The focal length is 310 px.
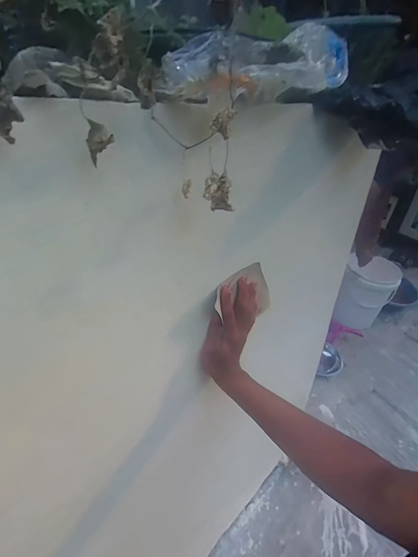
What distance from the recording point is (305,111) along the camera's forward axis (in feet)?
1.47

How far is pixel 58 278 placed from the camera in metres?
0.30

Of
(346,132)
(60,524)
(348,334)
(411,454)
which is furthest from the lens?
(348,334)

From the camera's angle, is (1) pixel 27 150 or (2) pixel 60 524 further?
(2) pixel 60 524

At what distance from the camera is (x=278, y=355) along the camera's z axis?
40.49 inches

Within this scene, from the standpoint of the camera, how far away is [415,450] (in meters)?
1.38

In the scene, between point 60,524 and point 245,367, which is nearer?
point 60,524

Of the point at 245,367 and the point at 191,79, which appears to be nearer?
the point at 191,79

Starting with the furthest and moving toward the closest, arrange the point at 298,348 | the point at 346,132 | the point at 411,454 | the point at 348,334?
1. the point at 348,334
2. the point at 411,454
3. the point at 298,348
4. the point at 346,132

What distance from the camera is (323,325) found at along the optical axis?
3.128 feet

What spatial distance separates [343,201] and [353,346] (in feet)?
4.09

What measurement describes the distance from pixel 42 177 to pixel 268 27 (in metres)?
0.31

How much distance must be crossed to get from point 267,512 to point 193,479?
2.823 feet

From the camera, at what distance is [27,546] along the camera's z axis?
0.39 metres

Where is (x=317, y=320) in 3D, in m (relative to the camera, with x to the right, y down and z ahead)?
(0.332, 0.128, 0.952)

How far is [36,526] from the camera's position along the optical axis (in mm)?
399

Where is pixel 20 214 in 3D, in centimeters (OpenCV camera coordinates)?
(-15.8, -5.3, 25.9)

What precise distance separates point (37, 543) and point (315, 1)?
1001mm

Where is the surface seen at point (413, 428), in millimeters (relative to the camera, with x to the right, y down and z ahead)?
(956, 701, 1450)

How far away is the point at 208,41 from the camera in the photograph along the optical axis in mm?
286

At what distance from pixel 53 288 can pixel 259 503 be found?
4.106 feet

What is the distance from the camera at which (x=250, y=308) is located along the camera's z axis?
0.52 m

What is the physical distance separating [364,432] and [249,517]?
2.084 ft
